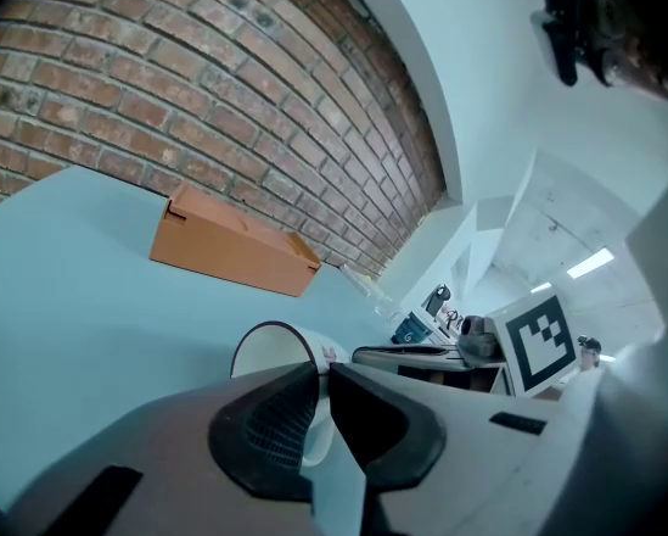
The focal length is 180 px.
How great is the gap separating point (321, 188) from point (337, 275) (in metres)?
0.303

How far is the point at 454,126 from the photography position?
1.561 feet

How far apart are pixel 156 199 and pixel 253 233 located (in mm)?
246

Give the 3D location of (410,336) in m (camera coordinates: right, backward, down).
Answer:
(0.189, -0.418, 0.165)

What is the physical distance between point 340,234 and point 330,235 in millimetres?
44

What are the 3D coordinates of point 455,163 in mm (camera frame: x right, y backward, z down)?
(498, -629, -422)

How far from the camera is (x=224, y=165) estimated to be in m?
0.331

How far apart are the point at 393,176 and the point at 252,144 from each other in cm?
51.0

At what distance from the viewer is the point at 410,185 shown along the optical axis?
2.415 ft

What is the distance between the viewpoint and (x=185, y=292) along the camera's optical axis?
0.163 metres

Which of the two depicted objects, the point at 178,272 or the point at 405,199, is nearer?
the point at 178,272

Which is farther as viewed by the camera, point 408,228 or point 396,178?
point 408,228

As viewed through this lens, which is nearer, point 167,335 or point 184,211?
point 167,335

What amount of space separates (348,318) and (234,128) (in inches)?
18.92

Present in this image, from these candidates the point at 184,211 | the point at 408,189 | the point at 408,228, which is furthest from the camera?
the point at 408,228

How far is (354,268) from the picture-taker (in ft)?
2.790

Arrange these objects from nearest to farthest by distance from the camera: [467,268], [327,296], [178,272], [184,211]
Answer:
[184,211], [178,272], [327,296], [467,268]

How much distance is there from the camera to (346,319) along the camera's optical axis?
1.262 feet

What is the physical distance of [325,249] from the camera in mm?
668

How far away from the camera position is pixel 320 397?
3.93 inches

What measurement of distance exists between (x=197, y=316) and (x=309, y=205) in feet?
1.452

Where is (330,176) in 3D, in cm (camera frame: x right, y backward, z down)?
(-0.7, -50.4, -26.7)

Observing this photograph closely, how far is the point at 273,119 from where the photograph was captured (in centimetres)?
33.3
